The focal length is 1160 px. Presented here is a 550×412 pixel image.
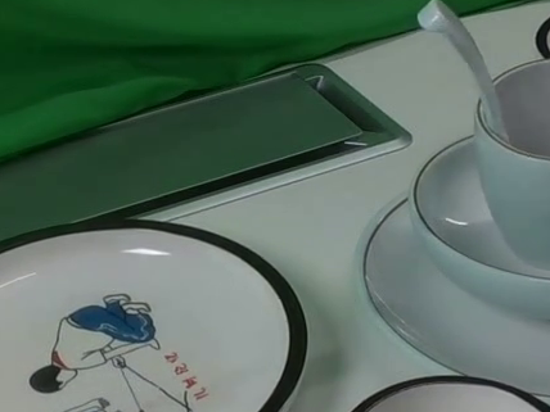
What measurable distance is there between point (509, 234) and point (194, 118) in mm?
240

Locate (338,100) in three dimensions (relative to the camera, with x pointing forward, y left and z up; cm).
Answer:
(70.4, -3.8, 6.3)

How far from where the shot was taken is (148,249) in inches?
22.04

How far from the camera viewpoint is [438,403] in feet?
1.253

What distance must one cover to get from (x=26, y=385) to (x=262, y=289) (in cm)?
11.3

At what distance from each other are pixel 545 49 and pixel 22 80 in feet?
0.962

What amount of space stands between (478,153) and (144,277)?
166 millimetres

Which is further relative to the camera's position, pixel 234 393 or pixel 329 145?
pixel 329 145

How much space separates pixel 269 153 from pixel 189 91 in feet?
0.293

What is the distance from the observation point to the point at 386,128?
67.6 centimetres

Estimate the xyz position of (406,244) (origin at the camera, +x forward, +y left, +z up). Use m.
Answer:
(0.554, -0.063, -0.018)

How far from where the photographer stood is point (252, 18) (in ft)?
2.367

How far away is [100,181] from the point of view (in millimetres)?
639

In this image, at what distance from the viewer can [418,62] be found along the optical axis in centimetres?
74.5

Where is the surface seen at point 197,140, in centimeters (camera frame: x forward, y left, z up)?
(67.1, 4.5, 3.7)

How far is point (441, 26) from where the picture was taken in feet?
1.540

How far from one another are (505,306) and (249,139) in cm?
21.3

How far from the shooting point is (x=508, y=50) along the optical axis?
75.0 cm

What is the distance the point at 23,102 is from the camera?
68.0 centimetres
